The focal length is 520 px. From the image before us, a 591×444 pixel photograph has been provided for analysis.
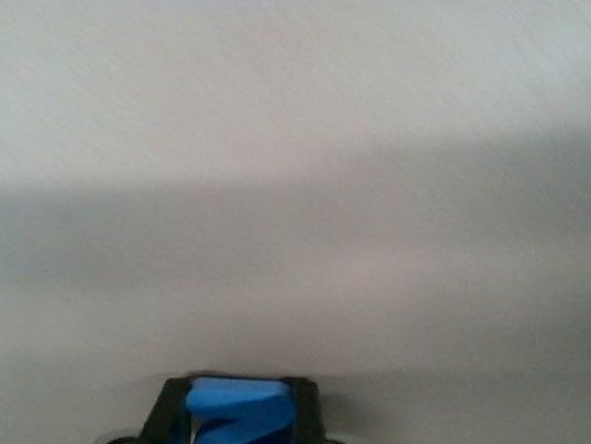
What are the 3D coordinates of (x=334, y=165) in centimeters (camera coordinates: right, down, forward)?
(1.1, -1.6, 14.7)

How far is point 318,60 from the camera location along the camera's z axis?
143 millimetres

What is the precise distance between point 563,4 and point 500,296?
3.17 inches

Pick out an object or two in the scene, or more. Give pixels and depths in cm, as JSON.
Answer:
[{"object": "blue letter", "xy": [240, 443], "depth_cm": 14.3}]

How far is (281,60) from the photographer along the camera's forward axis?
0.469 feet

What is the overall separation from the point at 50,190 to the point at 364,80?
0.10m

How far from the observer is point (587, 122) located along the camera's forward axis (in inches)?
5.67

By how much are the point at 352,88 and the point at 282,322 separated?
70 mm

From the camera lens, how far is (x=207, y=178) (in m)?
0.15

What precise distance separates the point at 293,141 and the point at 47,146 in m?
0.07

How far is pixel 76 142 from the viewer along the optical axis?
0.484 ft

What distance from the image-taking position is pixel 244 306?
0.15m

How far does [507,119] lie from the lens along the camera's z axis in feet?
0.47

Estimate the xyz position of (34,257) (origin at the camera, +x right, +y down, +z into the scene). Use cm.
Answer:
(-7.9, 1.1, 15.3)

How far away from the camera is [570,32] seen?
0.14m
